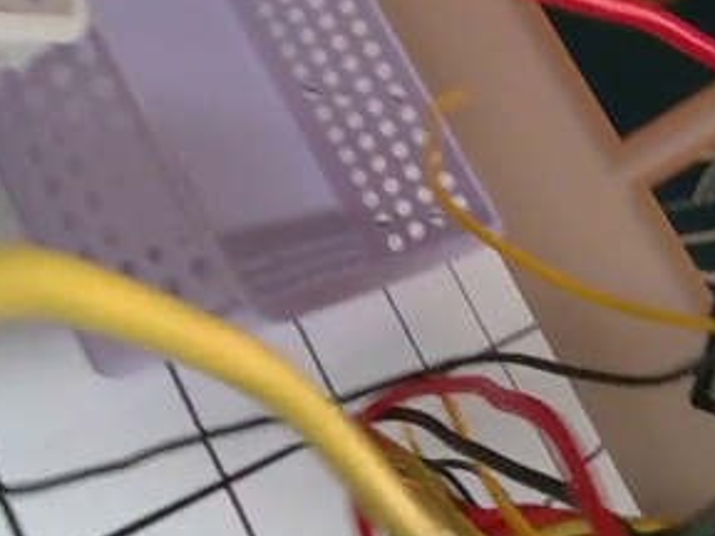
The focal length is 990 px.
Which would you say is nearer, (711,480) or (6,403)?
(6,403)

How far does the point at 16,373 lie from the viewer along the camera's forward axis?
34.5 cm

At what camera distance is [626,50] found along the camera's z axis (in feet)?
2.47

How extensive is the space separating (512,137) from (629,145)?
0.10 metres

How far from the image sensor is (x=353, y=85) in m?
0.57

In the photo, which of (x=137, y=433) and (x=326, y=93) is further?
(x=326, y=93)

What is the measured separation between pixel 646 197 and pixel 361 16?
0.31m

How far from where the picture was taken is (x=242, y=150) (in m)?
0.53

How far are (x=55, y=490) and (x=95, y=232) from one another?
0.09m

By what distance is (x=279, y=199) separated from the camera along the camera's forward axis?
0.53m

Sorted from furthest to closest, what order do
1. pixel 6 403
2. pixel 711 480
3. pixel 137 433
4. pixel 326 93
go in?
pixel 711 480 → pixel 326 93 → pixel 137 433 → pixel 6 403

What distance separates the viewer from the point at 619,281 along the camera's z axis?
775 mm

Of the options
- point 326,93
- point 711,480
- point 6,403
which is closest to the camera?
point 6,403

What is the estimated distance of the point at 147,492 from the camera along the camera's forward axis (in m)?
0.36

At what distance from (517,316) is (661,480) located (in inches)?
7.49

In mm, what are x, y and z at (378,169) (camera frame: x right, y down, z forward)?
(12, -57, 570)

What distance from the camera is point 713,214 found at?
73.8 cm

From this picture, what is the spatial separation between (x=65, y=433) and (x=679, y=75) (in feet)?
1.84

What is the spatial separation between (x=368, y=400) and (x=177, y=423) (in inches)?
5.48

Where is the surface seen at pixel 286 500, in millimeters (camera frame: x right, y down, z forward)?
(-30, 99, 423)

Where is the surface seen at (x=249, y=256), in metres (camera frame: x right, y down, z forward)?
(-0.053, -0.006, 0.485)

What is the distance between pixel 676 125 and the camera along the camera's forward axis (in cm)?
74.3
